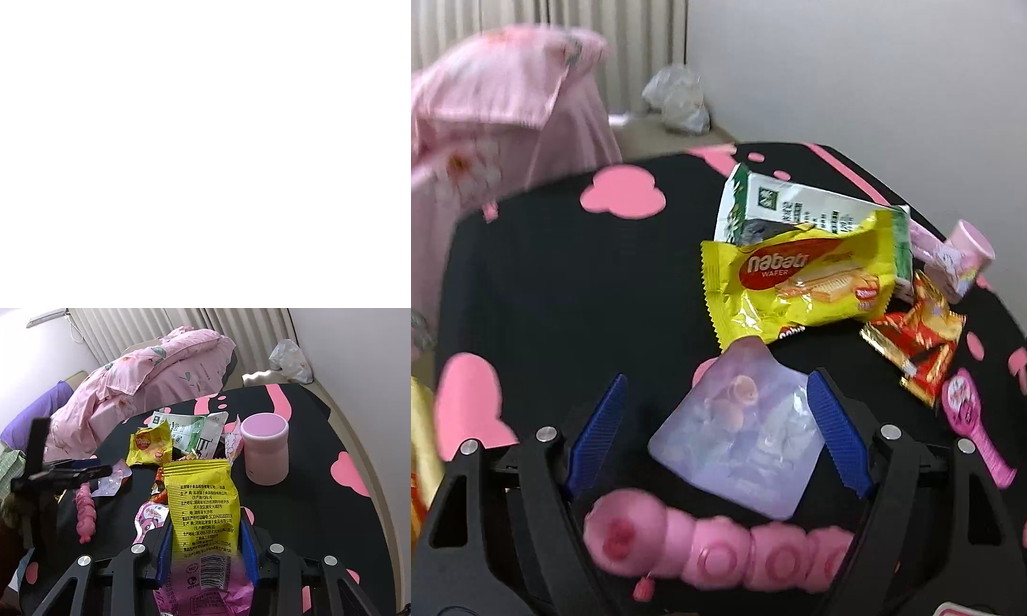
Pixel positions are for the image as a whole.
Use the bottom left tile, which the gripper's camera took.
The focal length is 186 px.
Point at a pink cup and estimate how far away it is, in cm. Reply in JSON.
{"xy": [266, 449], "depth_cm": 17.0}
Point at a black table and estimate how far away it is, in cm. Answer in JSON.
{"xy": [311, 506], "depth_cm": 16.4}
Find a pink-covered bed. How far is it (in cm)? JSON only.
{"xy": [161, 369], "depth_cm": 51.4}
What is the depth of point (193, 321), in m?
1.636
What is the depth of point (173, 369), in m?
0.550
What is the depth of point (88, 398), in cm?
61.0
